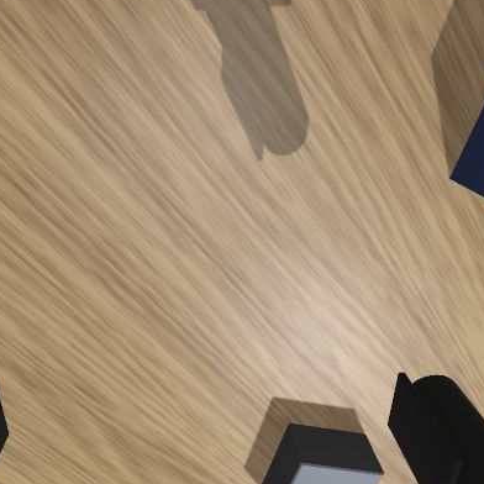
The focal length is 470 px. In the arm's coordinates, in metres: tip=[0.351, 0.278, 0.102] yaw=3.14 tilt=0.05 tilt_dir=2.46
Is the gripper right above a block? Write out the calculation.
Block: at (319, 480)
Going straight down, the gripper lands at: (189, 281)
Gap right in the picture ~ 0.047 m
Gap up in the picture ~ -0.079 m
Picture right, in the arm's axes = (cos(yaw), sin(yaw)) = (cos(3.14), sin(3.14)) = (-1.000, 0.002)
Picture up, in the arm's axes = (-sin(yaw), cos(yaw)) = (-0.002, -1.000)
Move = gap right * picture right + gap up * picture up = 0.047 * (-1.000, 0.002) + (-0.079) * (-0.002, -1.000) = (-0.047, 0.079) m
Target = tip + move = (0.351, 0.278) + (-0.047, 0.079) = (0.304, 0.357) m
Distance to move = sqrt((-0.047)**2 + 0.079**2) = 0.092 m
Lined up (within 0.02 m)? 0.092 >= 0.02, so no
